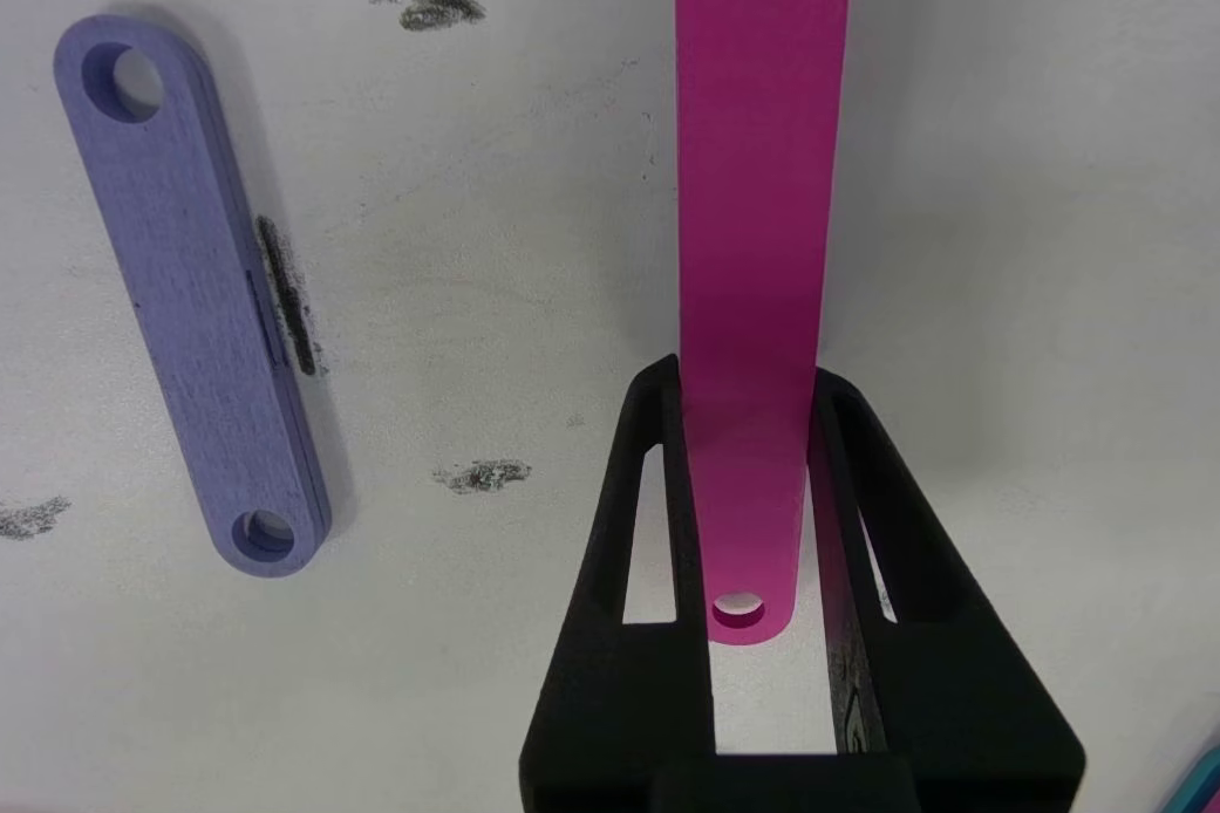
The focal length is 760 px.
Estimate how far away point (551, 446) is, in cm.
13.5
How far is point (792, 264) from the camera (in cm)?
10.1
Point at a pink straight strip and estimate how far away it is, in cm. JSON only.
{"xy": [756, 45], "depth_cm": 8.7}
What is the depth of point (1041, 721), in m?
0.07
